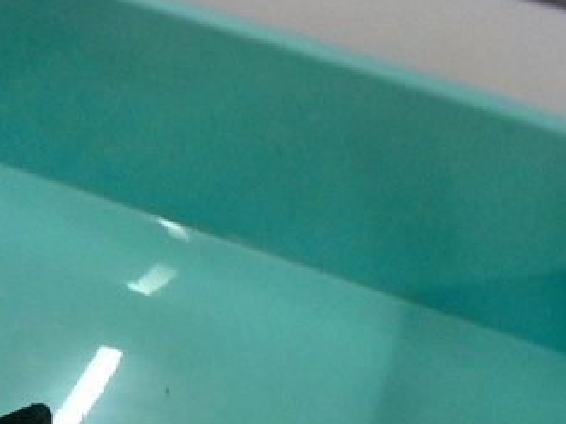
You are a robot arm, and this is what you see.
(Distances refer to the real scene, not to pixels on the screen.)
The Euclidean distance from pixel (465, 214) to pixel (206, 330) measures 0.099 m.
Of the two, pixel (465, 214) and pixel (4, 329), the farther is pixel (4, 329).
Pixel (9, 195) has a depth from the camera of 0.267 m.
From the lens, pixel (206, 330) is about 0.239 m away.
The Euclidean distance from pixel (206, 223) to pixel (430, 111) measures 0.107 m.
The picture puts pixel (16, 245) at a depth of 0.257 m.
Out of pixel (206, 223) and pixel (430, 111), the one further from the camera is pixel (206, 223).
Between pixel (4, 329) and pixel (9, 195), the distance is 0.054 m.
